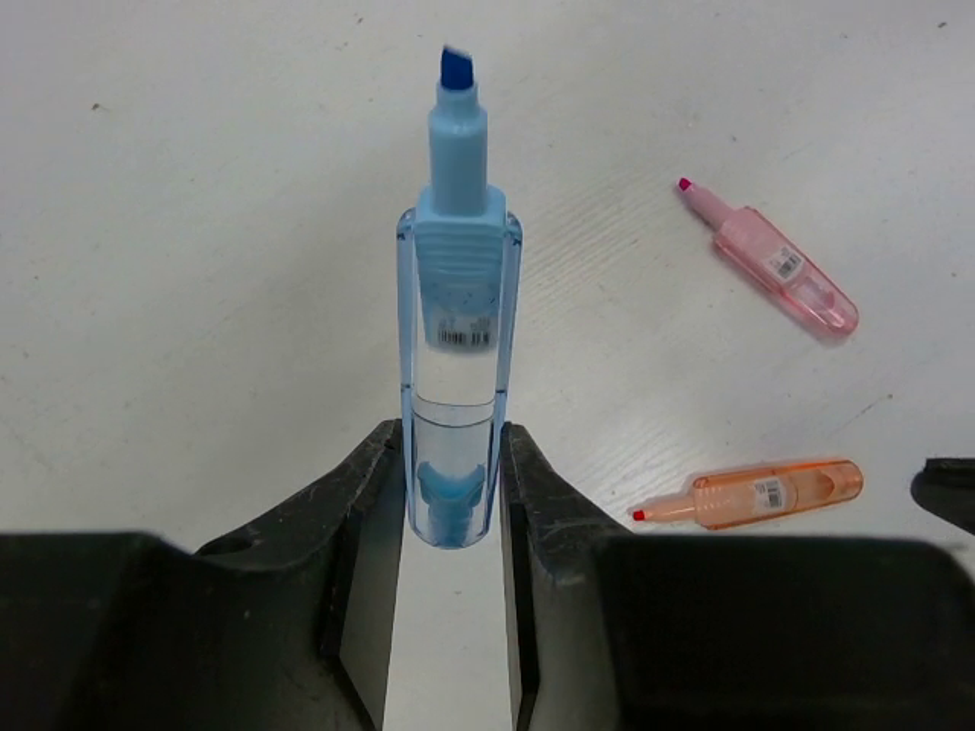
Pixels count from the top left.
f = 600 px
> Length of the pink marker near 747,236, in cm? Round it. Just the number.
12
